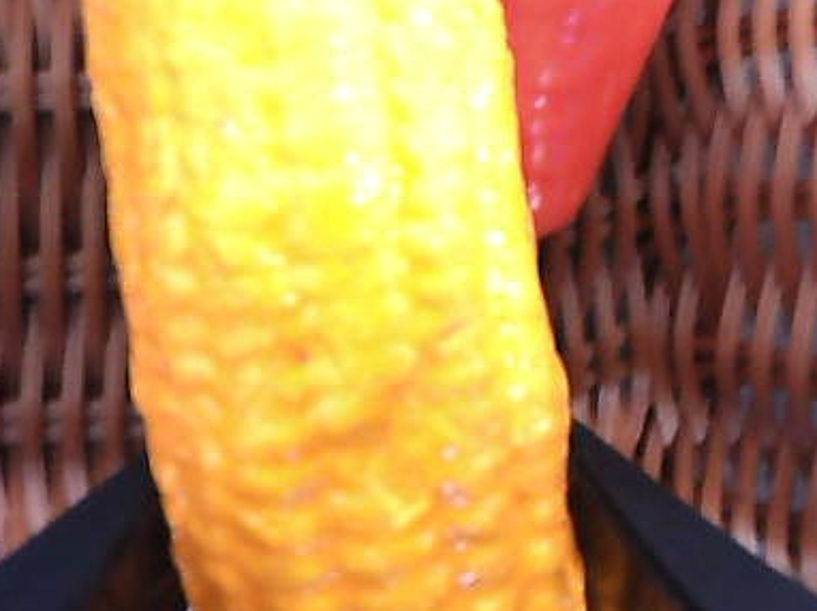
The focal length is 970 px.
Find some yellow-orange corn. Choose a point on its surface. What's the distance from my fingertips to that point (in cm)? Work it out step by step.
Where the fingertips would meet: at (387, 448), depth ≈ 12.3 cm
Yellow-orange corn: at (351, 389), depth ≈ 8.6 cm
Forward = object depth − fingertip depth = 8.6 − 12.3 = -3.7 cm
Right of the fingertips ≈ -0.3 cm
Down from the fingertips ≈ -1.4 cm
Straight-line distance = √(forward² + right² + down²) = √((-3.7)² + (-0.3)² + (-1.4)²) = 4.0 cm
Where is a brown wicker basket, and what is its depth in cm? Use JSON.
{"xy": [798, 283], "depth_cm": 12.3}
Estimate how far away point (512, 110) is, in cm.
9.9
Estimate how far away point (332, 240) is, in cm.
8.6
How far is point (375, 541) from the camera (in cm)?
8.7
